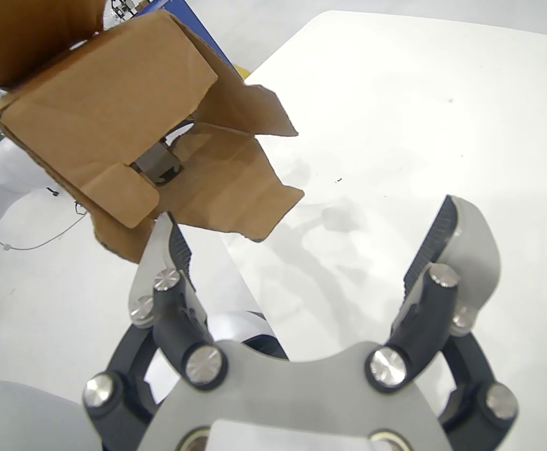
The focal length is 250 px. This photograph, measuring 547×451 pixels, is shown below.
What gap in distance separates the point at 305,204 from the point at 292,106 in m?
0.253

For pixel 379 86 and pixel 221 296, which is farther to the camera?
pixel 221 296

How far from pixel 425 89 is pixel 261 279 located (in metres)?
0.401

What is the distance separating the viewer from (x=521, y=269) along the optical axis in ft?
0.757

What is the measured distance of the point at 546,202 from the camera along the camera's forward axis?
0.779 feet

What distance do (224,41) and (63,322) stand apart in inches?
125.59

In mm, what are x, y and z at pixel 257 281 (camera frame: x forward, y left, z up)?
(378, 21, -80)

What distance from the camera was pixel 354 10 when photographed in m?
1.768

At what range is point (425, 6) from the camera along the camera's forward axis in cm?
139.4

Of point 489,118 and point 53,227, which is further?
point 53,227

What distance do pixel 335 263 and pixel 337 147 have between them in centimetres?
19.8

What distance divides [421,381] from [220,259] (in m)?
1.239

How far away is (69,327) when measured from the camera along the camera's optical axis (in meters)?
1.786

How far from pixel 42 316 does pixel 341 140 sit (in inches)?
104.35

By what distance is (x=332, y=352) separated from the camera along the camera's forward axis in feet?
0.957

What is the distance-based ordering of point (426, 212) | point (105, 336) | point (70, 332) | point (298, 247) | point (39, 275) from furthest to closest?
point (39, 275) → point (70, 332) → point (105, 336) → point (298, 247) → point (426, 212)

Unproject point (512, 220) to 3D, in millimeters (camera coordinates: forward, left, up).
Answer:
(248, -261, 4)

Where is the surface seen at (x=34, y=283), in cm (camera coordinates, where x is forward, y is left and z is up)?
(230.3, 216.1, -53.0)

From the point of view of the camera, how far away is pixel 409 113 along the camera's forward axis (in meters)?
0.365

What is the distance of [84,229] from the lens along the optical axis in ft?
7.573

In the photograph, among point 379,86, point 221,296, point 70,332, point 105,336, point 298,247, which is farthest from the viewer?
point 70,332

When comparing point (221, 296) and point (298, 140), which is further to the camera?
point (221, 296)

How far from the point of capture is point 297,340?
1.039 ft
